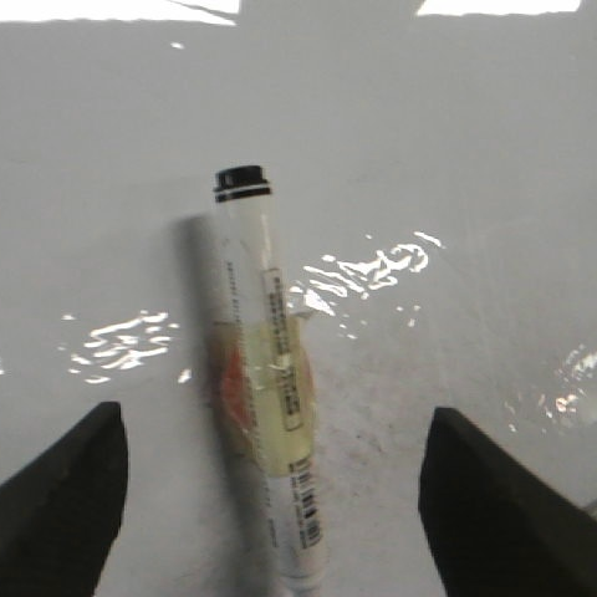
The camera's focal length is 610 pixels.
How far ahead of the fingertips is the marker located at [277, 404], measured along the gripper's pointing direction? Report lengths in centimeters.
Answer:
4.5 centimeters in the pointing direction.
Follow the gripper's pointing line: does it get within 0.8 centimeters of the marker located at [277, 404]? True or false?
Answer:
False
